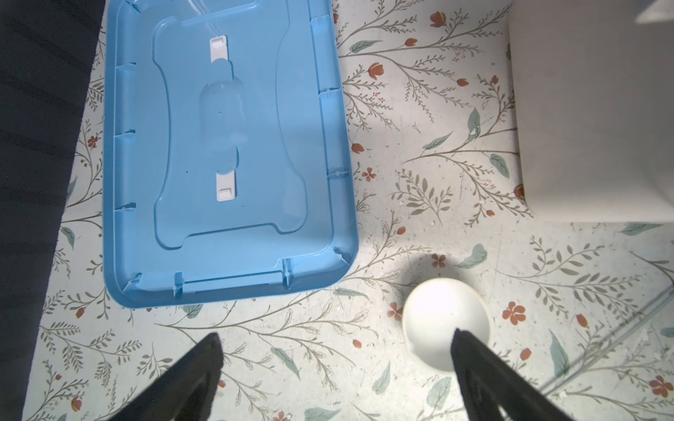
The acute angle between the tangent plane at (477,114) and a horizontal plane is 0 degrees.
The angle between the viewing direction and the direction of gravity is 11 degrees.
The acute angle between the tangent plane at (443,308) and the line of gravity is 85 degrees.
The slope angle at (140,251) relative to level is 1 degree.
